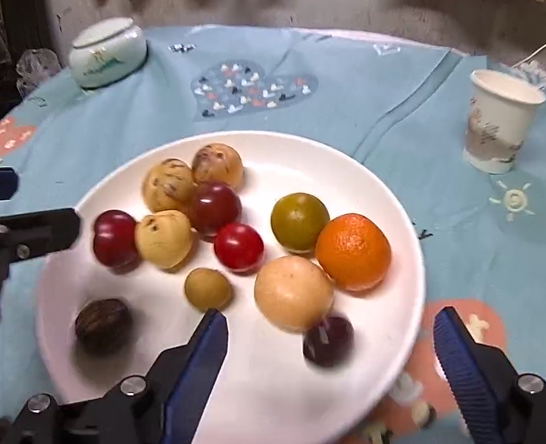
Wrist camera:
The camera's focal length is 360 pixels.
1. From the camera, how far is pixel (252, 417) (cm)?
Approximately 17.0 cm.
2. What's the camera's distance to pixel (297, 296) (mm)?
Approximately 190 mm.
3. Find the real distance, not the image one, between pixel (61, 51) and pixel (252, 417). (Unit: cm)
Approximately 177.7 cm.
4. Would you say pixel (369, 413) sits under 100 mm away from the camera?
No.
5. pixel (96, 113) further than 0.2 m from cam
Yes.
